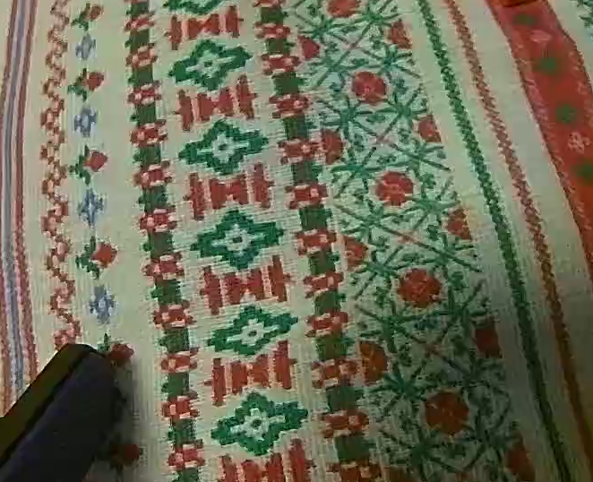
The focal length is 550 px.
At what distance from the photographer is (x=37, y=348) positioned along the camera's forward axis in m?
0.13

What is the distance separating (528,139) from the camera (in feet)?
0.42

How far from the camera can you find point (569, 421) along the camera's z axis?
0.359 feet

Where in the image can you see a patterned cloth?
[237,168]

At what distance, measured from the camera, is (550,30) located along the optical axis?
134 millimetres

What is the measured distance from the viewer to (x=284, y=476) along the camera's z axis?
0.12m

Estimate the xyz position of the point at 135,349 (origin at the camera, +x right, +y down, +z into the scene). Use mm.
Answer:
(-34, 23, 130)

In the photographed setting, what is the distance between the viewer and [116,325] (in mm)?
132

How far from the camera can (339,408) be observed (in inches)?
4.69

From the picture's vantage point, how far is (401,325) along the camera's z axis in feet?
0.40
